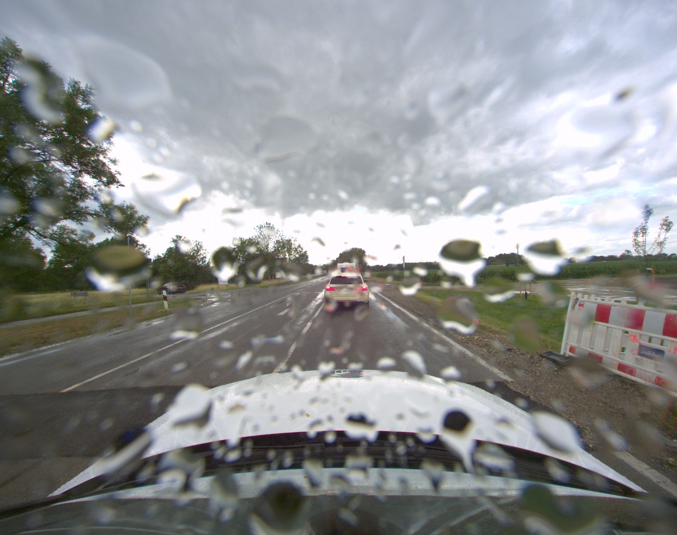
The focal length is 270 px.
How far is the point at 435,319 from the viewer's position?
8537mm

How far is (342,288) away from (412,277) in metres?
32.1

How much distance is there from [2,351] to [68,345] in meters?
1.08

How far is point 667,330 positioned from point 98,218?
2541cm

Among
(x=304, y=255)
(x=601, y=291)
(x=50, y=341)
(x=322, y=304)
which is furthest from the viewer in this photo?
(x=304, y=255)

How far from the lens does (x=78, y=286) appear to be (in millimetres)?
53026

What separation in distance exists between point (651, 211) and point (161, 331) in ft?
52.1

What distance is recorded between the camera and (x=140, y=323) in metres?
9.66

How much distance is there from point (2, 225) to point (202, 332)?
42.9 feet

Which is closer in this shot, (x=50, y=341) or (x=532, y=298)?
(x=50, y=341)

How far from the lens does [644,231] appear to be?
29.2 feet

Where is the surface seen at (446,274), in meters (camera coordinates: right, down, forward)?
(13.78, 0.88, 33.80)

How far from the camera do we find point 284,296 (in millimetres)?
17362

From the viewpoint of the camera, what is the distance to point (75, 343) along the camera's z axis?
6668mm

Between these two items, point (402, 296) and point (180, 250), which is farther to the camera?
point (180, 250)

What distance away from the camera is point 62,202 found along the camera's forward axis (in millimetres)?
14175

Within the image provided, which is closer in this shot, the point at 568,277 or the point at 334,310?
the point at 334,310

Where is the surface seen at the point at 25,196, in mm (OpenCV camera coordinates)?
(-15879, -3561, 13485)

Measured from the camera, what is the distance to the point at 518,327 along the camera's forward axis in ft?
25.4

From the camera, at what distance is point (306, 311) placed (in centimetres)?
1031

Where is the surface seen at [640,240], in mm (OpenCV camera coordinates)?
(10256, -891, 9027)

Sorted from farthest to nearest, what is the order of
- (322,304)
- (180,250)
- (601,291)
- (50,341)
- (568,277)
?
(180,250), (568,277), (601,291), (322,304), (50,341)

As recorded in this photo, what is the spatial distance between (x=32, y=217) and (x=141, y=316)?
11148mm
